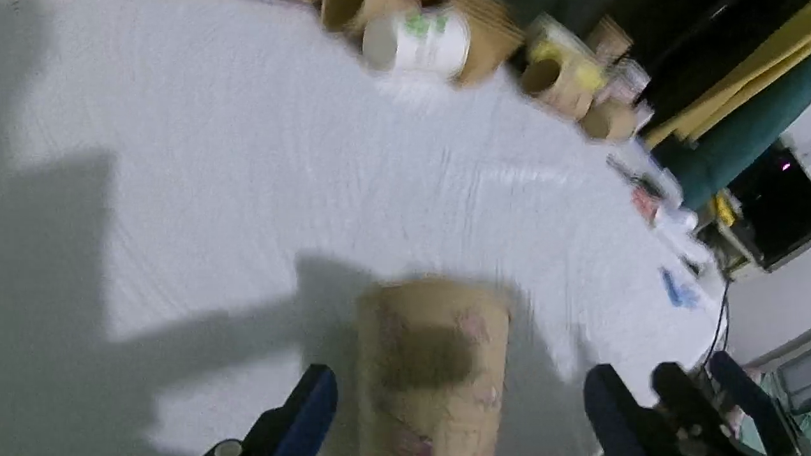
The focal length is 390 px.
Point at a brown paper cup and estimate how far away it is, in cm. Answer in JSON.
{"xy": [432, 392], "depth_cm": 13.8}
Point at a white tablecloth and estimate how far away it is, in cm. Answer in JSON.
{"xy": [221, 188], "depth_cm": 18.7}
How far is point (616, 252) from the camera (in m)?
0.413
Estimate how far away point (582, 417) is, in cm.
26.0
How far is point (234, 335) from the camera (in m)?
0.157
